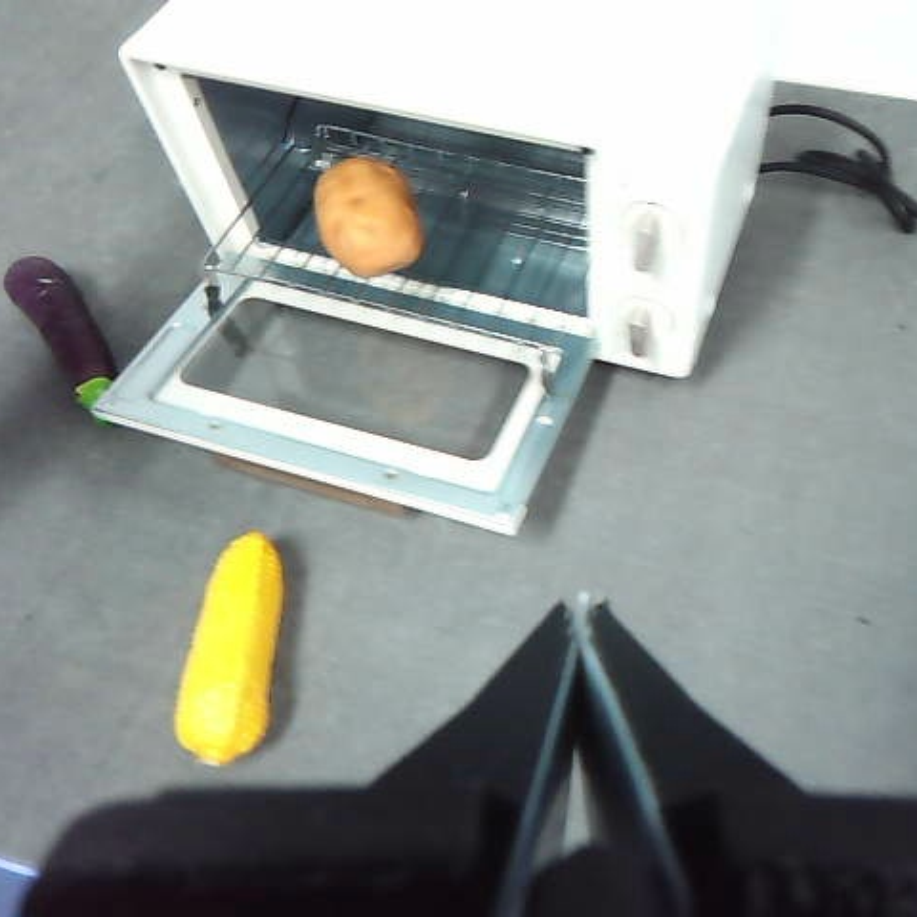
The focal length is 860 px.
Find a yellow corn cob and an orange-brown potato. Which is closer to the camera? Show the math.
Yellow corn cob: pixel (220, 725), depth: about 45.0 cm
Orange-brown potato: pixel (369, 228), depth: about 51.9 cm
Depths: 45.0 < 51.9
Closer: yellow corn cob
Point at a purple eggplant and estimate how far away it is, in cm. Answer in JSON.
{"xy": [39, 285], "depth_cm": 61.8}
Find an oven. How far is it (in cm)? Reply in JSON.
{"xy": [339, 354], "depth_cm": 63.8}
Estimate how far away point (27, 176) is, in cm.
74.5
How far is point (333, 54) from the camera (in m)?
0.488
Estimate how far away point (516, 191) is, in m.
0.661
